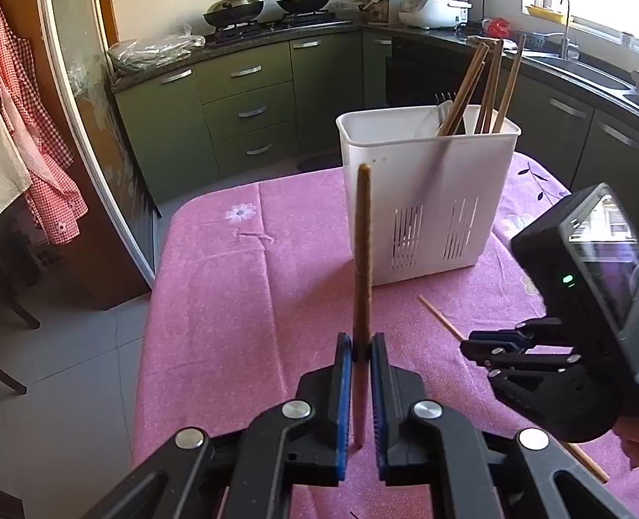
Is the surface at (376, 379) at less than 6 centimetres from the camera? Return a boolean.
false
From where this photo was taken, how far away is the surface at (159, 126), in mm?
Roughly 1419 millimetres.
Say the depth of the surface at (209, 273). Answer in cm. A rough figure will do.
Estimated at 37 centimetres.
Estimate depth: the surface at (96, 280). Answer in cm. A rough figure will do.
I'd say 118 centimetres.
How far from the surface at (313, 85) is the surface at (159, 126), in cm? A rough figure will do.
About 80 centimetres apart.
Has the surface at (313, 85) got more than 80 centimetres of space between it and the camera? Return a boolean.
true
